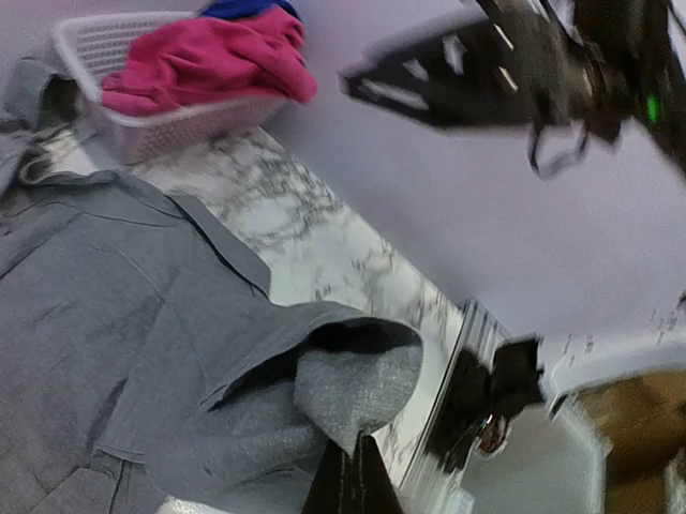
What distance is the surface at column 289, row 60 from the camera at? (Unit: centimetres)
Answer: The depth is 38.7 cm.
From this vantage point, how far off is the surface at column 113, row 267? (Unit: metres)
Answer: Maybe 0.319 m.
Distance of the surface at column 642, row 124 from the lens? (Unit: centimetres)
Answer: The surface at column 642, row 124 sits about 18.5 cm away.
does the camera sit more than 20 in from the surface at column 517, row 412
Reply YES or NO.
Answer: NO.
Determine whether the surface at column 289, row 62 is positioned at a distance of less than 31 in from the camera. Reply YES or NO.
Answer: YES.
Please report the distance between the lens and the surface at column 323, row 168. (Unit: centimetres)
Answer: Roughly 61.3 cm from the viewpoint.
